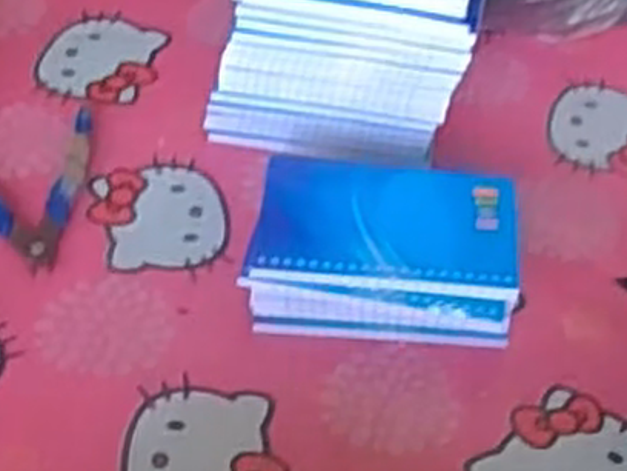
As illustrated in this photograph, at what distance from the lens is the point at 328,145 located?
670 millimetres

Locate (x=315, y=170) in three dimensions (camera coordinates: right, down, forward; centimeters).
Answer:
(0.1, -3.4, 60.1)

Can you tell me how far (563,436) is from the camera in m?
0.549

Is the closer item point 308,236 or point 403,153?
point 308,236

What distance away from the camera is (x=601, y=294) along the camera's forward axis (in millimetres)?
611

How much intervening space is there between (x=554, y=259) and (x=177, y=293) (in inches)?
8.09

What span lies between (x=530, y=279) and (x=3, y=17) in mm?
384

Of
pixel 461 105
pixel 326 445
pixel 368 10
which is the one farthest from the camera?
pixel 461 105

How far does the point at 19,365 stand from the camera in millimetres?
571

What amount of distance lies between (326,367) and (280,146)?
0.158 m

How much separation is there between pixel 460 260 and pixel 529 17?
0.736ft

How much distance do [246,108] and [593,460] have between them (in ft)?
0.926

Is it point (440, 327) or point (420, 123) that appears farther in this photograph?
point (420, 123)

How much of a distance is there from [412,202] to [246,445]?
15.1 centimetres

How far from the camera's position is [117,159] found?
674 mm

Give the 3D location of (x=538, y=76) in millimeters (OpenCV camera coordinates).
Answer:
(147, -104, 742)

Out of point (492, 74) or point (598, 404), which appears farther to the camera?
point (492, 74)

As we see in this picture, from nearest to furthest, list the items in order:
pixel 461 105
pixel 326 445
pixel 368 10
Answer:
pixel 326 445
pixel 368 10
pixel 461 105

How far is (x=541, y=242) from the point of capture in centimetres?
63.3

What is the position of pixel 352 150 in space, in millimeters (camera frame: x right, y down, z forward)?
(23, -50, 670)

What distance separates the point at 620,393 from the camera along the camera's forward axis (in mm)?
568

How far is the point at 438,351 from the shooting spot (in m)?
0.583

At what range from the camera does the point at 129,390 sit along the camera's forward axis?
561mm
